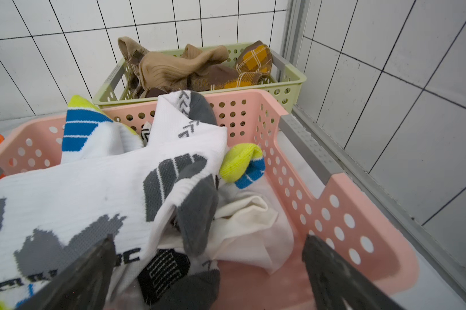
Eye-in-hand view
Relative to the hand, does the pink basket at (341, 205) fall on the left or right?
Answer: For the pink basket at (341, 205), it's right.
In this picture, the white socks at (88, 193) is left of the gripper or right?
Answer: Pretty sure it's left.
Would the gripper still be short of the white socks at (88, 193) after advancing 1 in in the direction it points? Yes or no?
Answer: yes
